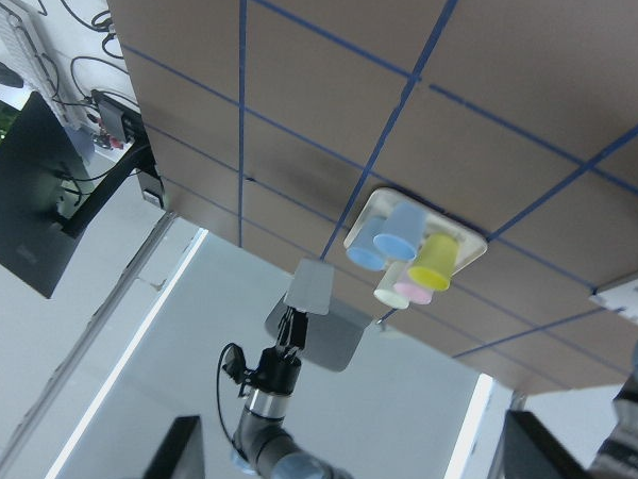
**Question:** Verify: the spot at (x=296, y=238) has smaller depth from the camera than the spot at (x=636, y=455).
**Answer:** no

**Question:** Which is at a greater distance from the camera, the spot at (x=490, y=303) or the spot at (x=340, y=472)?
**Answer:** As for the spot at (x=490, y=303) and the spot at (x=340, y=472), the farther away is the spot at (x=490, y=303).

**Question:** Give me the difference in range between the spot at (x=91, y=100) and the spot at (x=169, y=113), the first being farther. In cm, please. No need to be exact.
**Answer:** The spot at (x=91, y=100) is more remote from the camera than the spot at (x=169, y=113) by 26 centimetres.

